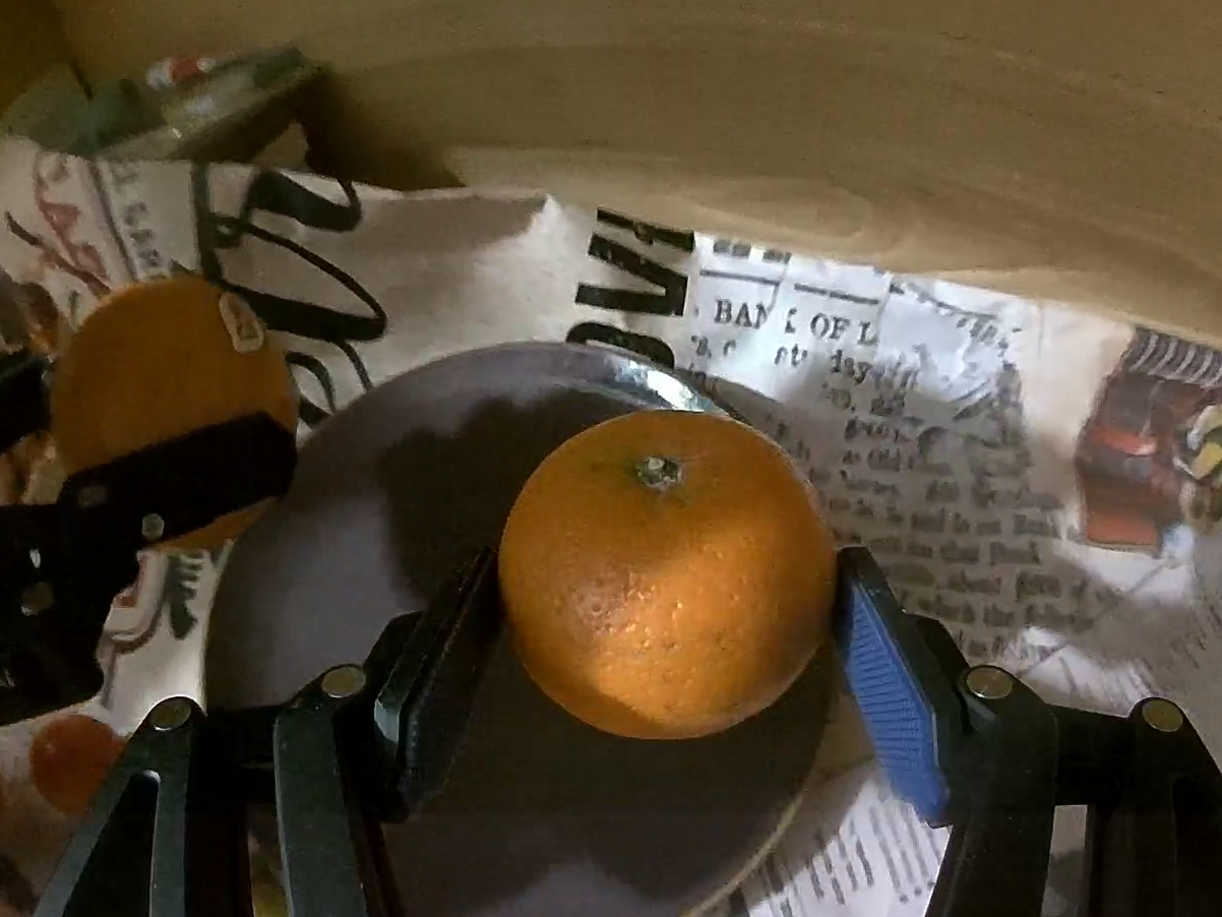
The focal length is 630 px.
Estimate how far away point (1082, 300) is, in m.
0.191
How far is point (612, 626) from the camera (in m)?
0.088
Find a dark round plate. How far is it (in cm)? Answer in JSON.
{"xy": [563, 844], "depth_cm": 12.7}
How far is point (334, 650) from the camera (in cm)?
16.8
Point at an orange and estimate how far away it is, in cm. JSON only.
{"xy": [665, 555], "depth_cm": 9.1}
